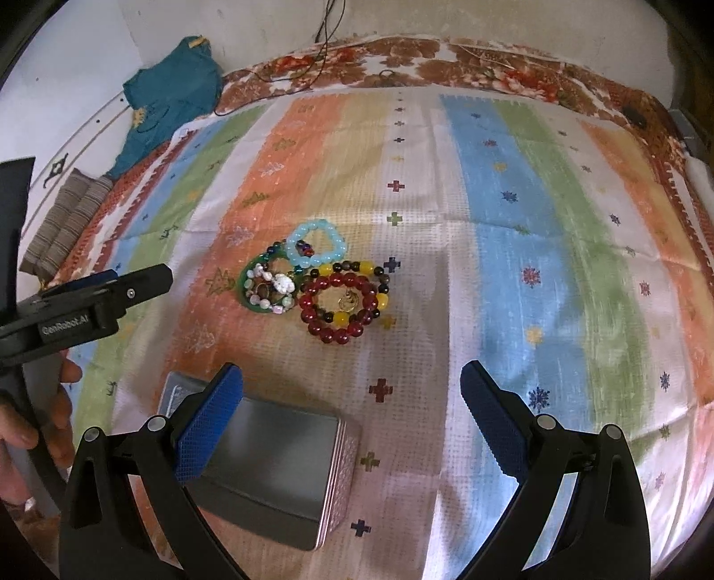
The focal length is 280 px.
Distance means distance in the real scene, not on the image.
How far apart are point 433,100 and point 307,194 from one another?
0.35 meters

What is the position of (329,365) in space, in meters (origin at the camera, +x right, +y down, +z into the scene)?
(-0.023, 0.062, 0.225)

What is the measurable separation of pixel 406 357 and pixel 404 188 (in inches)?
7.78

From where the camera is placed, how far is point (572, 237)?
0.24 m

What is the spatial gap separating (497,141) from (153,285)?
46.1 centimetres

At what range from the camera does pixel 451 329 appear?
218 millimetres

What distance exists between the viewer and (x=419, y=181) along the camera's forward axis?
30.6 cm

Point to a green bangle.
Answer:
(244, 286)

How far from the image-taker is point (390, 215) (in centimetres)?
28.6

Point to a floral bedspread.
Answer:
[402,49]

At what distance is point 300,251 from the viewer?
281 millimetres

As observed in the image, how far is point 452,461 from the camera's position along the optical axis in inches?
6.26

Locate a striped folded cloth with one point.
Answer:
[60, 220]

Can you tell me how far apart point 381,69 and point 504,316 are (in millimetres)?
664

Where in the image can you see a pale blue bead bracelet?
[316,244]

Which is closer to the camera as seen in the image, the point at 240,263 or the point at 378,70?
the point at 240,263

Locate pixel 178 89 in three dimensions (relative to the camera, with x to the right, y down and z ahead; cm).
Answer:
(-59.1, -67.3, 57.6)

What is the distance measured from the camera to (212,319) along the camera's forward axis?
10.31 inches

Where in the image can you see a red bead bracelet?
[339,308]

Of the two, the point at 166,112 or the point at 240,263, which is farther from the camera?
the point at 166,112

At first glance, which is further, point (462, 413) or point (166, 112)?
point (166, 112)

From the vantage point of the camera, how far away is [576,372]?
7.04 inches

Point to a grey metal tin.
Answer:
(272, 473)
